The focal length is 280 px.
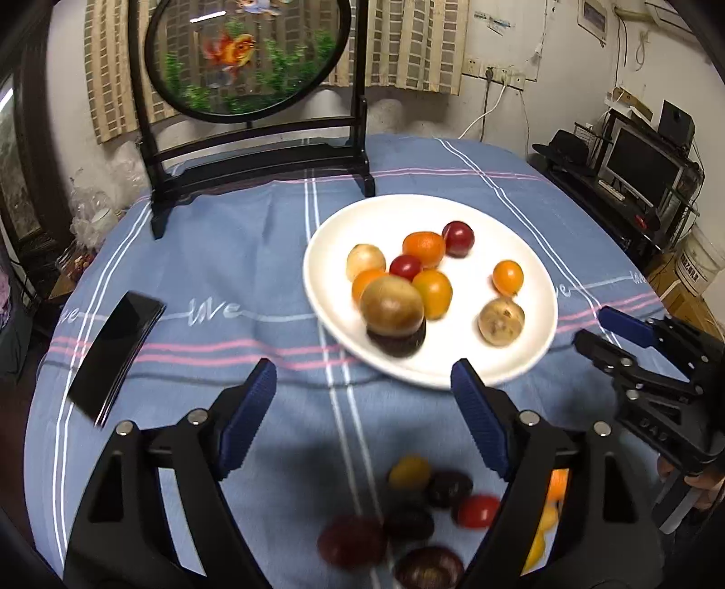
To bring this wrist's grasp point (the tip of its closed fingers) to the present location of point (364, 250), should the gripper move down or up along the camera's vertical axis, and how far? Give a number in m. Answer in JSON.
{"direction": "up", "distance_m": 0.068}

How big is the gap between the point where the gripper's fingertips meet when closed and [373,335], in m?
0.073

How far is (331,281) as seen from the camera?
25.7cm

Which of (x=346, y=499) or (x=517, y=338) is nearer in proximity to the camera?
(x=346, y=499)

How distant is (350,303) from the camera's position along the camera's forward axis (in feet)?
0.809

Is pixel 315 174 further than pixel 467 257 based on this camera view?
Yes

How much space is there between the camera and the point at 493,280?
26.5cm

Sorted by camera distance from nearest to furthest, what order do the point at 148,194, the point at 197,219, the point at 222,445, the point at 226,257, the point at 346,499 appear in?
the point at 222,445
the point at 346,499
the point at 226,257
the point at 197,219
the point at 148,194

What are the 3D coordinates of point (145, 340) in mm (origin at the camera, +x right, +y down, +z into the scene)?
(-218, 53, 214)

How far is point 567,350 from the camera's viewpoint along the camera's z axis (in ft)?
0.729

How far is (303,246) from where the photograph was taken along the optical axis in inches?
12.41

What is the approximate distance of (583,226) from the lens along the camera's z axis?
375 millimetres

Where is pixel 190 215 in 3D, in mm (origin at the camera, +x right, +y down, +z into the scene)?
(-265, -111, 360)

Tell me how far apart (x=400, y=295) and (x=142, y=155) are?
0.423 m

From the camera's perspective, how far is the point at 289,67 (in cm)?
29.4

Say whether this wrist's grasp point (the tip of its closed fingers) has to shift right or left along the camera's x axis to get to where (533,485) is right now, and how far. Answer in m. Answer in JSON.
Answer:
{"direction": "right", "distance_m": 0.041}

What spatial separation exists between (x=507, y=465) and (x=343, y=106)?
1.107 m

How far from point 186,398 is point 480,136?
1294 mm

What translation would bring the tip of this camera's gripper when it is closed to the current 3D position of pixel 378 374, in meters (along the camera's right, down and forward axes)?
(0.013, 0.033, 0.081)

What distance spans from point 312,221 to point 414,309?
0.722 ft

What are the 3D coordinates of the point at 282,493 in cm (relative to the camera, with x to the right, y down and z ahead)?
(-5.4, 13.9, 14.4)

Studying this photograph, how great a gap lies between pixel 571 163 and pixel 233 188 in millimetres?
1265

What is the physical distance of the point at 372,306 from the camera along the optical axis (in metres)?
0.187

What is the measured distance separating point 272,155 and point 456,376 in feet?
1.364

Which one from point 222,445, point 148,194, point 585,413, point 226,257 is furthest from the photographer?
point 148,194

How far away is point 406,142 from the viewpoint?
54.6 centimetres
